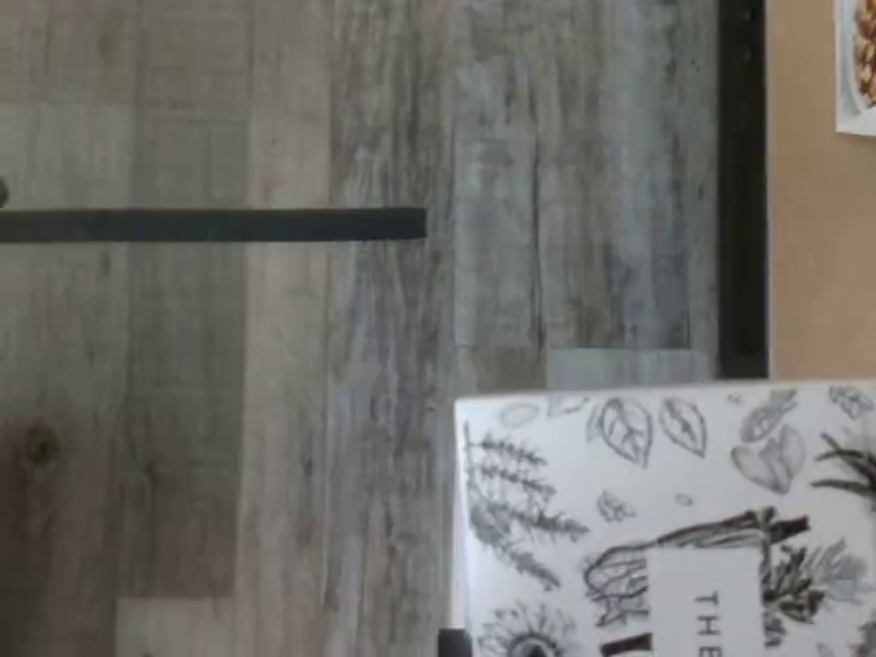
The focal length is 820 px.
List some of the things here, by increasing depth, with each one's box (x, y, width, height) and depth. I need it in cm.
1. brown cardboard box: [766, 0, 110, 378]; 40.7 cm
2. black metal bar: [719, 0, 49, 378]; 44.9 cm
3. black metal bar: [0, 208, 426, 36]; 47.5 cm

